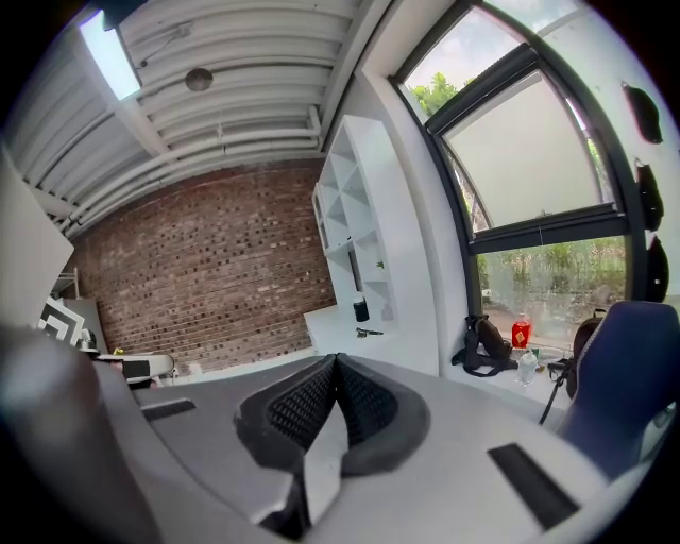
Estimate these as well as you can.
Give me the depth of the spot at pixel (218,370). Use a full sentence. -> Relative to the camera, the spot at pixel (218,370) sits at a depth of 1.29 m.
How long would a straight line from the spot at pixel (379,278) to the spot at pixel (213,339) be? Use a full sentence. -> distance from the spot at pixel (379,278) to the spot at pixel (213,339) is roughly 1.68 m
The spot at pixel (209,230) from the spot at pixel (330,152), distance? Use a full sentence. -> A string stretched from the spot at pixel (209,230) to the spot at pixel (330,152) would measure 1.36 m.
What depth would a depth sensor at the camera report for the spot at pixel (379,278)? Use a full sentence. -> The camera's distance to the spot at pixel (379,278) comes out to 0.76 m.
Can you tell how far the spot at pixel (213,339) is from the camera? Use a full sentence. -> The camera is separated from the spot at pixel (213,339) by 1.30 m.
